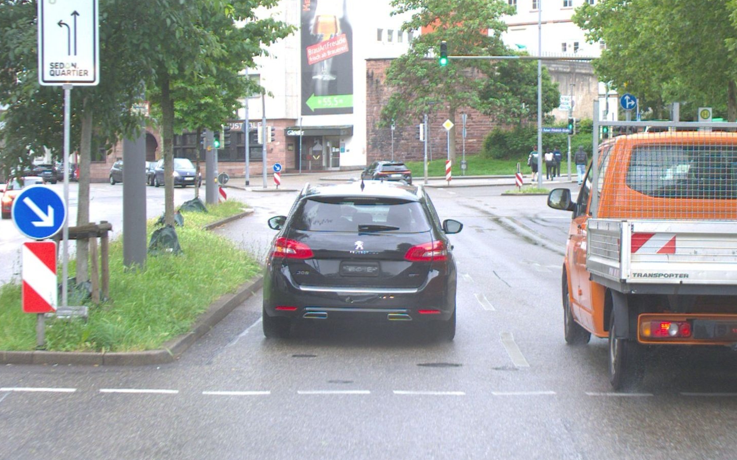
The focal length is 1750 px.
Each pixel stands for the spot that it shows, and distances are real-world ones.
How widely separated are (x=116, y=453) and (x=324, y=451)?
1165mm

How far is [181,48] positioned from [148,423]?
5.53 metres

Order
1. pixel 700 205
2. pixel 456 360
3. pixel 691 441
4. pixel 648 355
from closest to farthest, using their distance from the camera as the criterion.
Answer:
1. pixel 691 441
2. pixel 648 355
3. pixel 700 205
4. pixel 456 360

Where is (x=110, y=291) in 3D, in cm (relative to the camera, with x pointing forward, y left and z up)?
(1603, 237, -57)

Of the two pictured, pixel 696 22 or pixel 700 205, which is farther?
pixel 696 22

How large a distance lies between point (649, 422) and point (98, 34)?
6059 millimetres

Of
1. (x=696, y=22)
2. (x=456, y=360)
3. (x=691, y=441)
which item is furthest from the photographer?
(x=696, y=22)

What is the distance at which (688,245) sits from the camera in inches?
438

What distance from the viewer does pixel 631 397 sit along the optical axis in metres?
12.3

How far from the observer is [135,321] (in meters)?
15.0

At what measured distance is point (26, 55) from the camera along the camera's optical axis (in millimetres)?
16194

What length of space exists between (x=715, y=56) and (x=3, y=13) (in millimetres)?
30083

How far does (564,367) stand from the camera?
14.5 m

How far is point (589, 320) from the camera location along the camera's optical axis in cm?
1528

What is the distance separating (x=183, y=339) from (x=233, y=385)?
2111 mm

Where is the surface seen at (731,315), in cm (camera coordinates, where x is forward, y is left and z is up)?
(1306, -271, -64)

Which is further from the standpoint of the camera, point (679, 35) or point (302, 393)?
point (679, 35)

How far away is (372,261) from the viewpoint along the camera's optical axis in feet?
48.4

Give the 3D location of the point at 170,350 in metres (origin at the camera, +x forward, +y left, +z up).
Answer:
(14.07, 1.59, -0.97)

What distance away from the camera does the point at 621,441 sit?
10389mm

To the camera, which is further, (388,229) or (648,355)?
(388,229)

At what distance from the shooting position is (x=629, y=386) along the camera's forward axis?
41.2ft

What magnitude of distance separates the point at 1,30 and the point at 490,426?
725 cm
